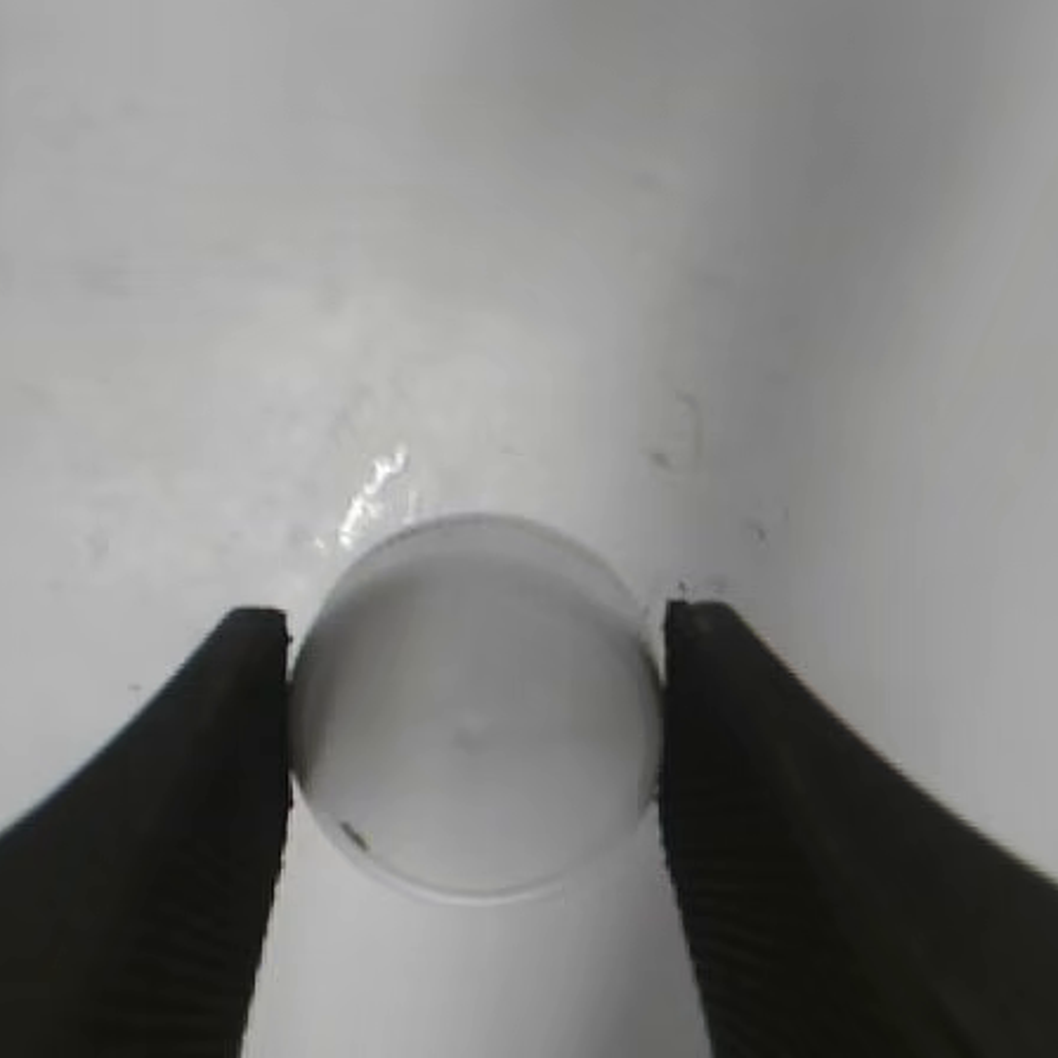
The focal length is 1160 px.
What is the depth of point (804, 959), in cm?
7.5
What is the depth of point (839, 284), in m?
0.246
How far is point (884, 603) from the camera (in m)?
0.267
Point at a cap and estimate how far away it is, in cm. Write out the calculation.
Pixel: (471, 707)
Edge pixels: (477, 516), (477, 903)
Size in the image = 903 − 516 = 387 px
True size ≈ 3.9 cm
Distance = focal length × true size ÷ size in the image = 1160 × 3.9 ÷ 387 = 11.7 cm
